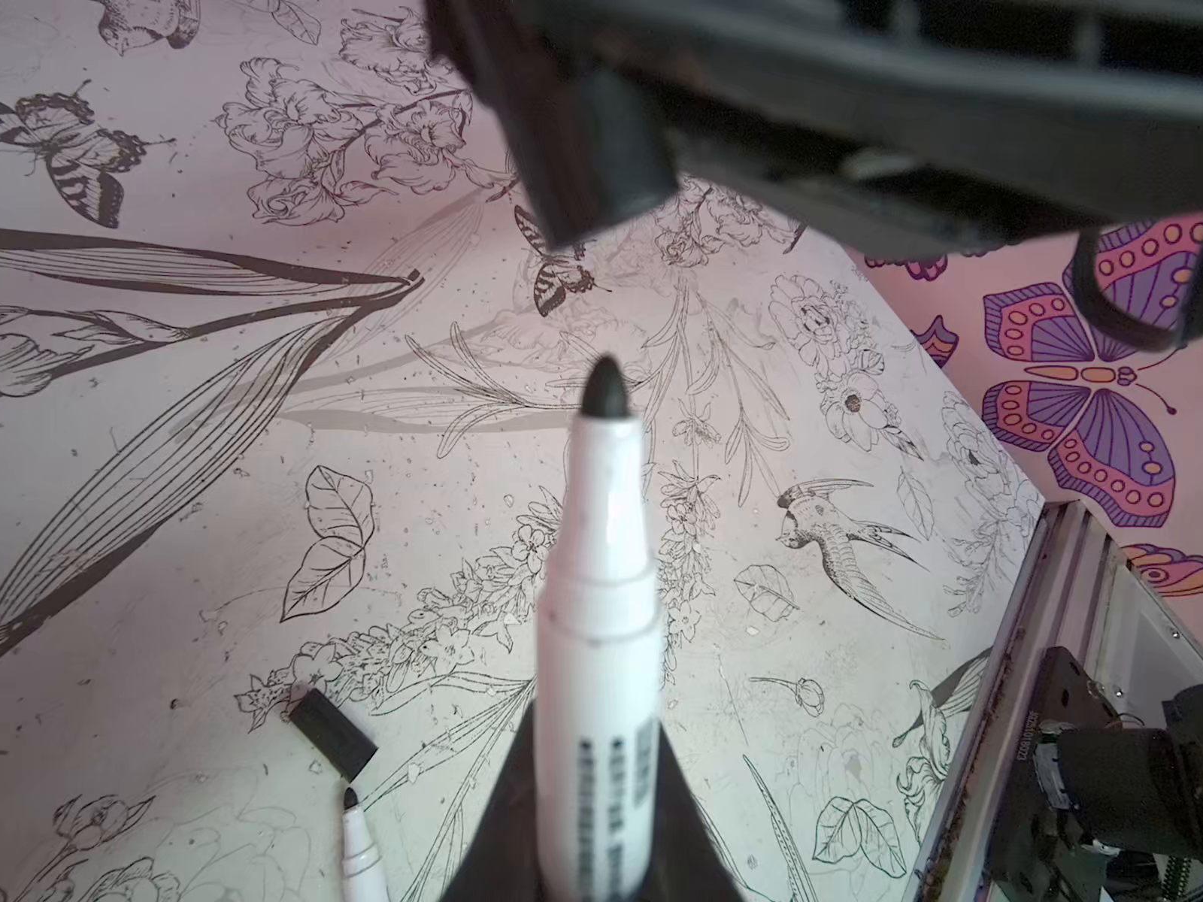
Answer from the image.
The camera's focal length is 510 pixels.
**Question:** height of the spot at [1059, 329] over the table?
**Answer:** approx. 8.3 cm

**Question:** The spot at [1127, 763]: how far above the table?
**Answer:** approx. 6.1 cm

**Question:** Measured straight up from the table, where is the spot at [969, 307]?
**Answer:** approx. 3.9 cm

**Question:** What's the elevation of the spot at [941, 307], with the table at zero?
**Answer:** approx. 1.9 cm

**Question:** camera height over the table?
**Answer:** approx. 25.3 cm

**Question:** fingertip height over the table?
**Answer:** approx. 15.5 cm

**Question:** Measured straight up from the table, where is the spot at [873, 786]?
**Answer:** approx. 0.0 cm

